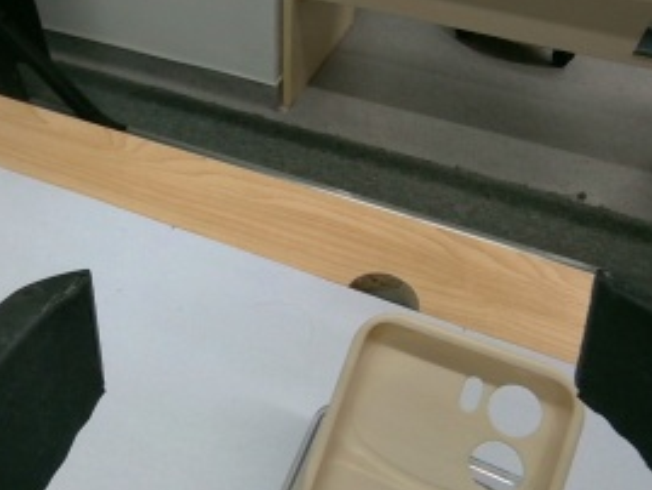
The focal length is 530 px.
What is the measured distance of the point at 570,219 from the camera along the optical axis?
133.4 cm

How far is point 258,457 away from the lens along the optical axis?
0.840 feet

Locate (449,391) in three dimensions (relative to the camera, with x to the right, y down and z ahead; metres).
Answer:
(0.045, 0.054, 0.195)

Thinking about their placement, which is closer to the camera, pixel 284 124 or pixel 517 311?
pixel 517 311

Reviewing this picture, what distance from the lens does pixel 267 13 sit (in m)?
1.36

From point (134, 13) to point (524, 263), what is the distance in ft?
4.89

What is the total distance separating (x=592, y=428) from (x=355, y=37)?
5.955 feet

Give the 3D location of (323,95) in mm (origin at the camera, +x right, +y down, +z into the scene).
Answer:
(-11, -459, 1634)

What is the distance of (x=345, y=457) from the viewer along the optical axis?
0.19 metres

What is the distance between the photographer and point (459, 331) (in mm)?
316

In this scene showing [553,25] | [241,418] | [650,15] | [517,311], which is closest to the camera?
[241,418]

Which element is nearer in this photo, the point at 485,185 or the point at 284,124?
the point at 485,185

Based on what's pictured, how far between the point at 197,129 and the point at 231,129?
3.81 inches

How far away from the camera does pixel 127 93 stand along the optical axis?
158.6 centimetres

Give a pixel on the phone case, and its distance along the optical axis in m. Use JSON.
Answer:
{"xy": [432, 440], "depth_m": 0.192}

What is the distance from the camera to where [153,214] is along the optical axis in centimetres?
39.5

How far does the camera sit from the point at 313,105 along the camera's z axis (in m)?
1.60

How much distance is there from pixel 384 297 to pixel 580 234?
110.5cm
